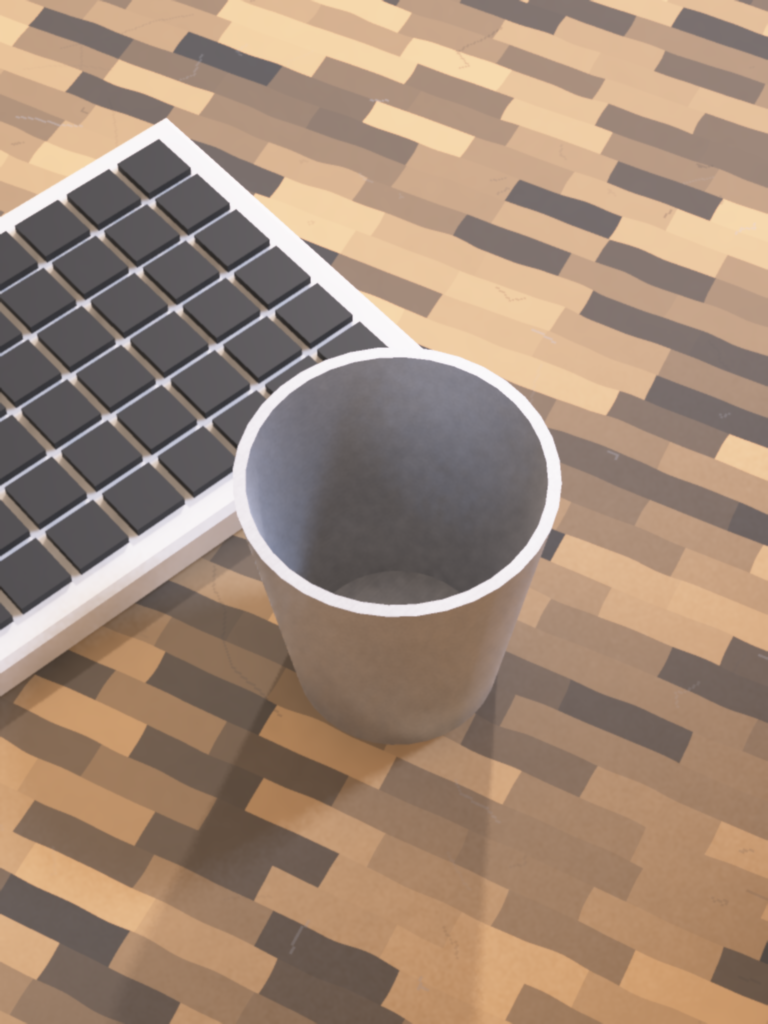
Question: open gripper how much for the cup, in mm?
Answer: 74

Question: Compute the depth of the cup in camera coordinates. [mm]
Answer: 577

